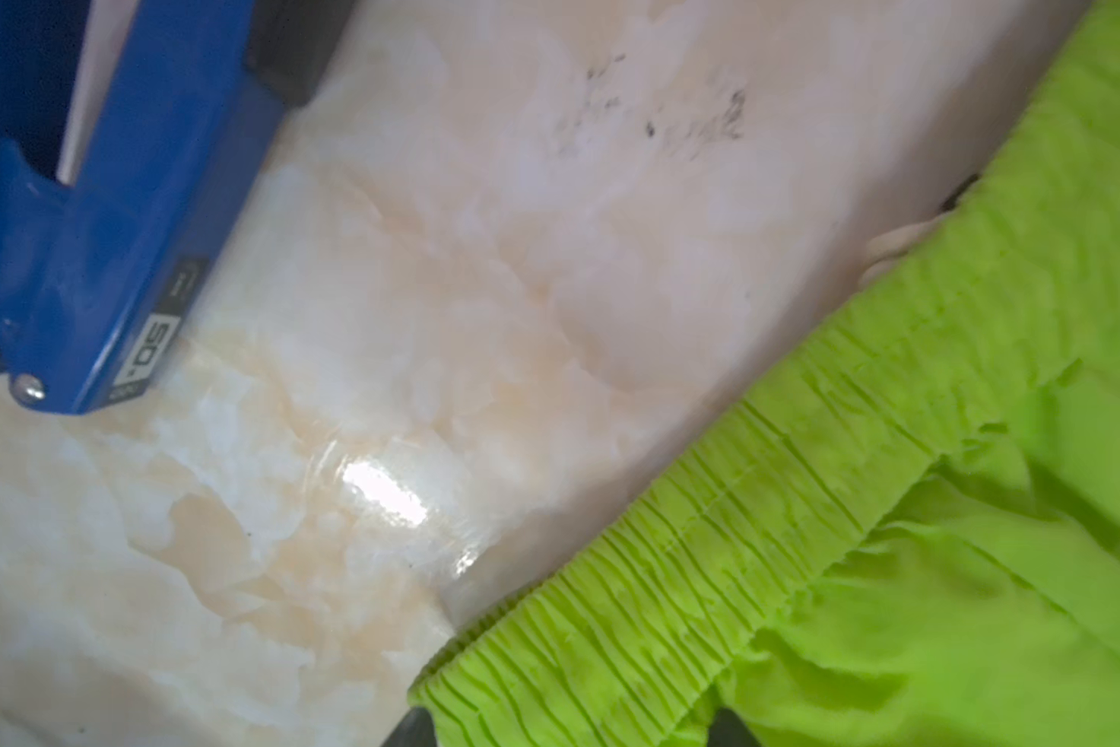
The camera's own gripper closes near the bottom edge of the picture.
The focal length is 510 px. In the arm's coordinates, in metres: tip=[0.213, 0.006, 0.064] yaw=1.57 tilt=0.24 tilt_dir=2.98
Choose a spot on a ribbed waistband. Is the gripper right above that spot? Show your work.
Ribbed waistband: pixel (563, 687)
Spot straight below the gripper: (559, 633)
Error right in the image ≈ 0.001 m
Error up in the image ≈ -0.011 m
Image right, in the arm's axes = (cos(yaw), sin(yaw)) = (cos(1.57), sin(1.57)) = (0.001, 1.000)
Image up, in the arm's axes = (-sin(yaw), cos(yaw)) = (-1.000, 0.001)
Move = error right × image right + error up × image up = 0.001 × (0.001, 1.000) + (-0.011) × (-1.000, 0.001) = (0.011, 0.001) m
Target = tip + move = (0.213, 0.006) + (0.011, 0.001) = (0.224, 0.007) m
Distance to move = √(0.011² + 0.001²) = 0.011 m
Lined up (within 0.02 m)? 0.011 < 0.02, so yes
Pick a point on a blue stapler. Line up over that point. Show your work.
Blue stapler: pixel (66, 224)
Spot straight below the gripper: (559, 633)
Error right in the image ≈ -0.102 m
Error up in the image ≈ 0.089 m
Image right, in the arm's axes = (cos(yaw), sin(yaw)) = (cos(1.57), sin(1.57)) = (0.001, 1.000)
Image up, in the arm's axes = (-sin(yaw), cos(yaw)) = (-1.000, 0.001)
Move = error right × image right + error up × image up = -0.102 × (0.001, 1.000) + 0.089 × (-1.000, 0.001) = (-0.089, -0.102) m
Target = tip + move = (0.213, 0.006) + (-0.089, -0.102) = (0.124, -0.096) m
Distance to move = √((-0.089)² + (-0.102)²) = 0.135 m
Lined up before the move (within 0.02 m)? 0.135 ≥ 0.02, so no
